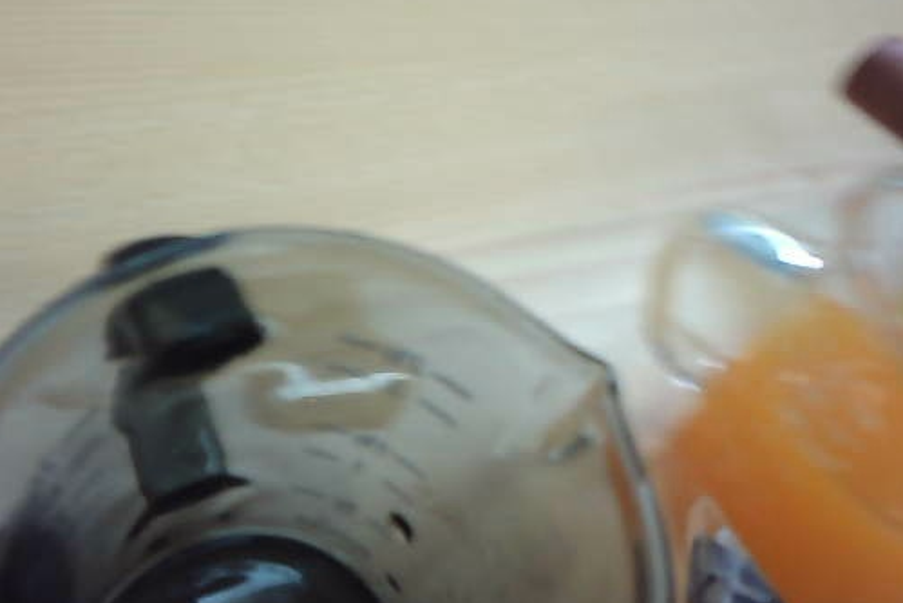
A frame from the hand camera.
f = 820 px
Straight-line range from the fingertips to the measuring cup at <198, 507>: 4.0 cm.
